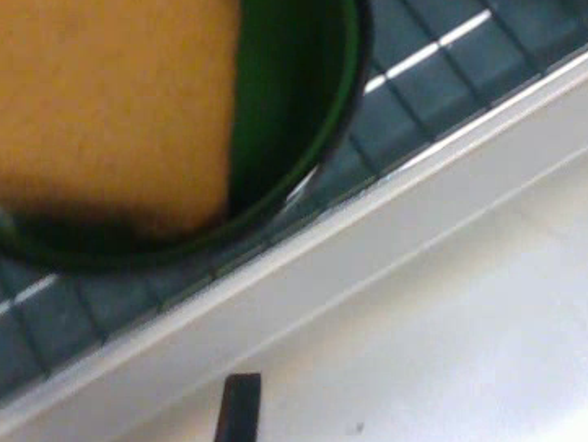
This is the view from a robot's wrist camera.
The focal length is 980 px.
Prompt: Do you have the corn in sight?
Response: no

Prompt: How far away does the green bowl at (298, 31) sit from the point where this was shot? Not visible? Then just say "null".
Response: Maybe 0.352 m.

